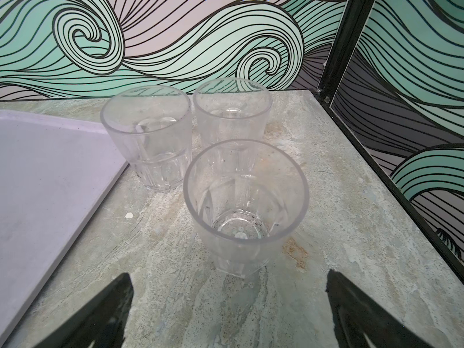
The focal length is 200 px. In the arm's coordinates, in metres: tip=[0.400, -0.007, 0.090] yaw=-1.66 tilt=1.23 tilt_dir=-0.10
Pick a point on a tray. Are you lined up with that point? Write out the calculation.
Tray: pixel (32, 169)
Going straight down, the gripper lands at: (220, 318)
Offset right in the picture ≈ -0.246 m
Offset up in the picture ≈ 0.149 m
Picture right, in the arm's axes = (cos(yaw), sin(yaw)) = (cos(-1.66), sin(-1.66)) = (-0.089, -0.996)
Picture up, in the arm's axes = (-sin(yaw), cos(yaw)) = (0.996, -0.089)
Move = offset right · picture right + offset up · picture up = -0.246 · (-0.089, -0.996) + 0.149 · (0.996, -0.089) = (0.170, 0.232) m
Goal = tip + move = (0.400, -0.007) + (0.170, 0.232) = (0.570, 0.225) m
Length of the move = √(0.170² + 0.232²) = 0.288 m
Lined up (within 0.02 m)? 0.288 ≥ 0.02, so no
